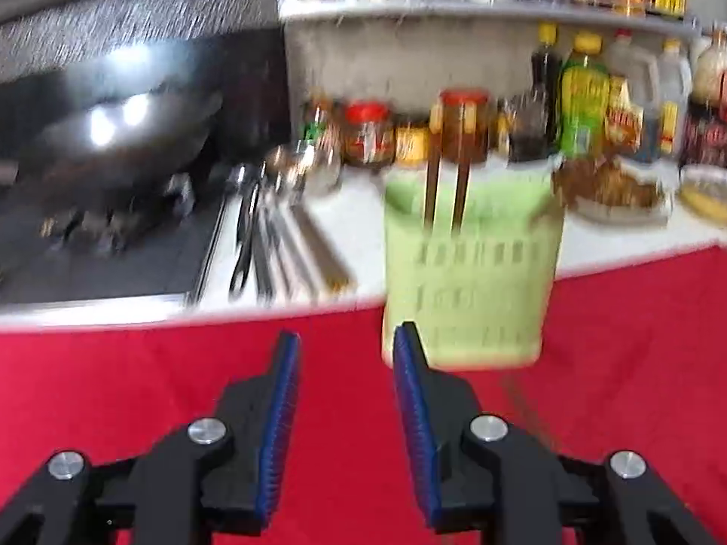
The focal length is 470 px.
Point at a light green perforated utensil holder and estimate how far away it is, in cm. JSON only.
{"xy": [472, 290], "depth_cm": 34.5}
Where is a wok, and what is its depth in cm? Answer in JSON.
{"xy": [171, 133], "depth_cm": 51.8}
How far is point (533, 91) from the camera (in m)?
0.777
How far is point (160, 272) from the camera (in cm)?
52.2
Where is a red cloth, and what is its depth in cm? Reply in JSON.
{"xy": [685, 361], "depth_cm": 33.3}
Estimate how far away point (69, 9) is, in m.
0.660
